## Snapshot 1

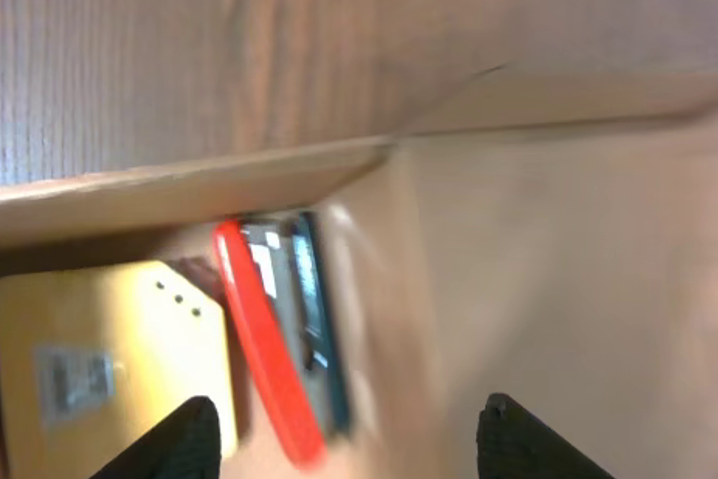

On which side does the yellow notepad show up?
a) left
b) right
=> a
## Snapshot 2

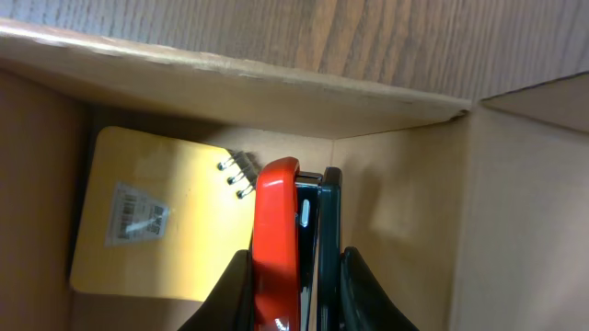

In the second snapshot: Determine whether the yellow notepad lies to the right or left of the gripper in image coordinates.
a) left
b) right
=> a
